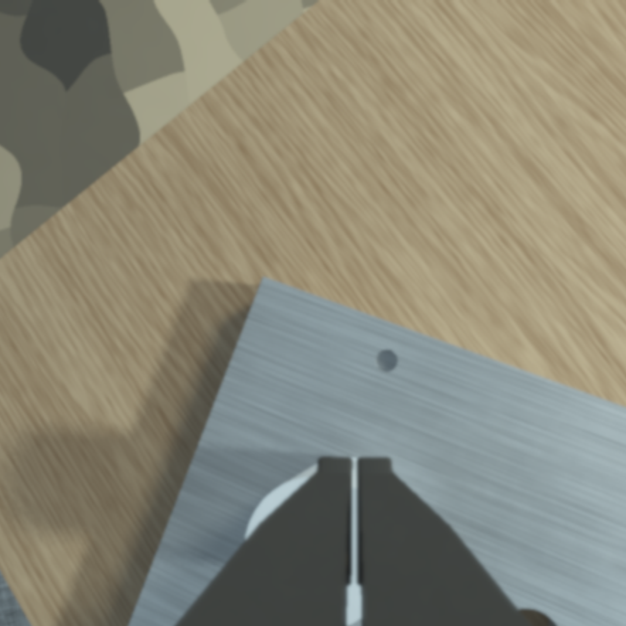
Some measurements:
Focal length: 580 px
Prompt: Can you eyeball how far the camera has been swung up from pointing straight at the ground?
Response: 14 degrees.

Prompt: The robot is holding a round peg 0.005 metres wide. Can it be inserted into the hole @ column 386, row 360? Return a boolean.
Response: True

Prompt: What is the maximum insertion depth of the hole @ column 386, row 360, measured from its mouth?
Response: 0.005 metres.

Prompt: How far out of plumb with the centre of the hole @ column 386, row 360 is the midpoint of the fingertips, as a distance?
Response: 0.032 metres.

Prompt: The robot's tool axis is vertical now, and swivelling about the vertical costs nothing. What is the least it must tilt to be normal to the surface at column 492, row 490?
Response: 0 degrees.

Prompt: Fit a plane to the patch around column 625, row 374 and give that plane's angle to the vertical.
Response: 90 degrees.

